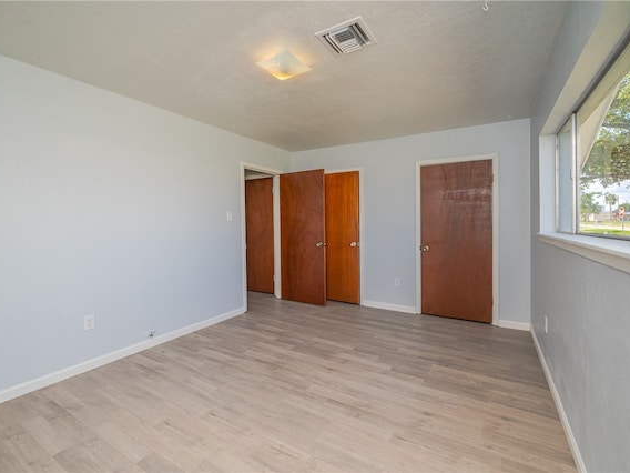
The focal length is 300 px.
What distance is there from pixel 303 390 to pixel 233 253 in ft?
7.04

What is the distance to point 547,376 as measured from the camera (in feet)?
7.45

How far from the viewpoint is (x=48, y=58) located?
200cm

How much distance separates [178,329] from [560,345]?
326cm

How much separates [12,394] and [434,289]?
4.07m

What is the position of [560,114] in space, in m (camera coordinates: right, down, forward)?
(1.73, -0.86, 2.16)

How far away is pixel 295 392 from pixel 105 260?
1.95 m

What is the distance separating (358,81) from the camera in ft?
7.87

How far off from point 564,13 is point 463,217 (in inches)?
89.5

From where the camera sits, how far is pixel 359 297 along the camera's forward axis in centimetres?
435

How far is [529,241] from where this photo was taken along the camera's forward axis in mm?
3332

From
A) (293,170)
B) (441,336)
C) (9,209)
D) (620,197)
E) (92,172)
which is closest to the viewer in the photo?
(620,197)

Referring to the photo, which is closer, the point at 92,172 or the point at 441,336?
the point at 92,172

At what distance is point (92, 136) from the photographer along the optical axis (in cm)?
244

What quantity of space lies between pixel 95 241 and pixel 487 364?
3.44 meters

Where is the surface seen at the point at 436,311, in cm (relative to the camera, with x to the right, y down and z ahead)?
(153, 95, 383)

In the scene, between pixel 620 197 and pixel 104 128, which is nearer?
pixel 620 197

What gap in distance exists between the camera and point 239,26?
67.4 inches

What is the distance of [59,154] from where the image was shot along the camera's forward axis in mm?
2244

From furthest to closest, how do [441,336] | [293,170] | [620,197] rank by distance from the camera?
[293,170] > [441,336] > [620,197]

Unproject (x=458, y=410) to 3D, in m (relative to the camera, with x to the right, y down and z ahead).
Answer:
(0.90, 1.10, 1.92)

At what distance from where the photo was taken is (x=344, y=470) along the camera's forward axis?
4.77ft
